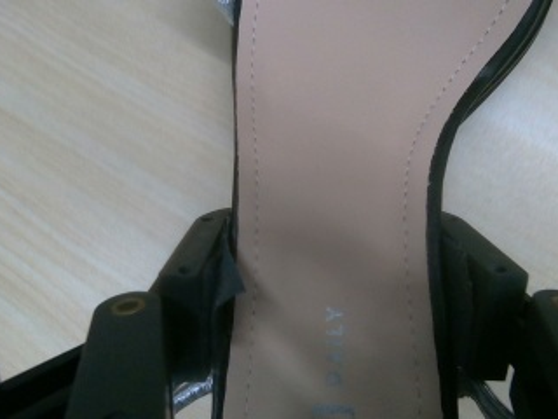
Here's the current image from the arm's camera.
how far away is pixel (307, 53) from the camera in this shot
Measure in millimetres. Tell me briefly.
In this image, the depth of pixel (307, 53) is roughly 90mm.
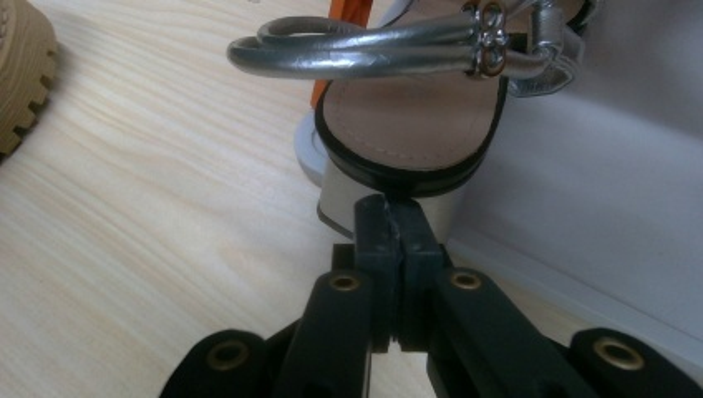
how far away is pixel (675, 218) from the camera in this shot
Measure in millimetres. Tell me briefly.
In this image, the depth of pixel (675, 218) is roughly 155mm.
